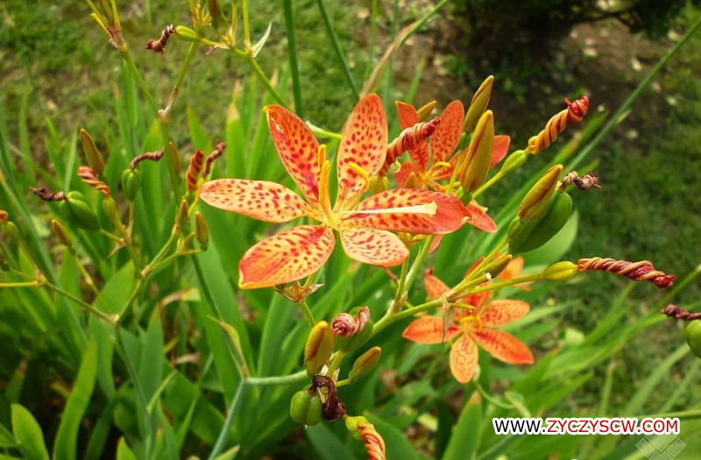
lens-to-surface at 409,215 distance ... 175 millimeters
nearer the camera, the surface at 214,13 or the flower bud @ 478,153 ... the flower bud @ 478,153
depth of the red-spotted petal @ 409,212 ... 172 millimeters
